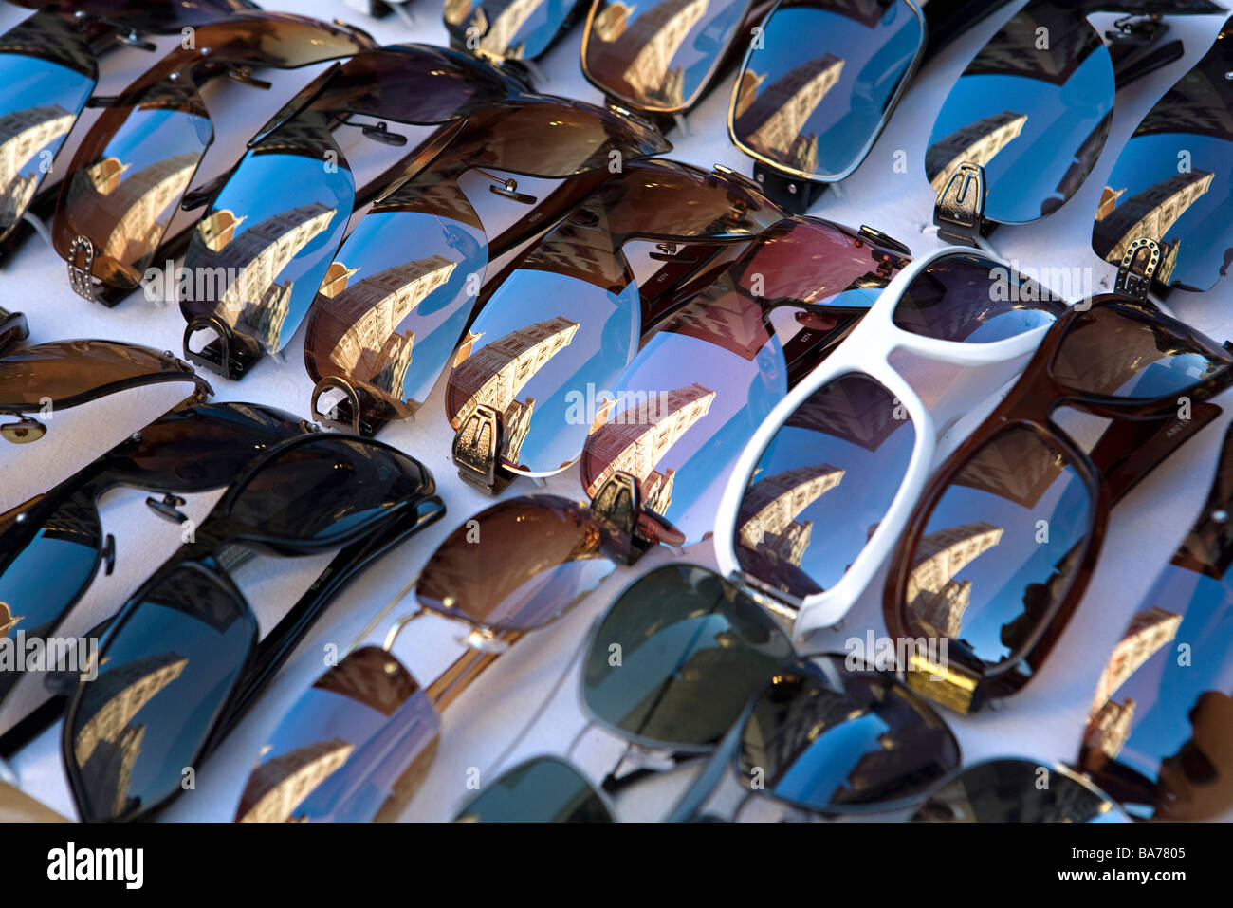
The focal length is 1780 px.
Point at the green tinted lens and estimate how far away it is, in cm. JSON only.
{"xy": [681, 658], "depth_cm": 44.8}
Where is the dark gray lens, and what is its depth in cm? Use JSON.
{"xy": [1019, 797], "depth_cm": 42.8}
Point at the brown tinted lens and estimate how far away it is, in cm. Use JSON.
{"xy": [999, 550], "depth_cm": 46.5}
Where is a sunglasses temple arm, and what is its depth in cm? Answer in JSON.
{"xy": [315, 609], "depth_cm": 48.8}
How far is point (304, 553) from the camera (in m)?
0.493
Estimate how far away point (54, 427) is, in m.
0.550
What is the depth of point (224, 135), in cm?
63.2
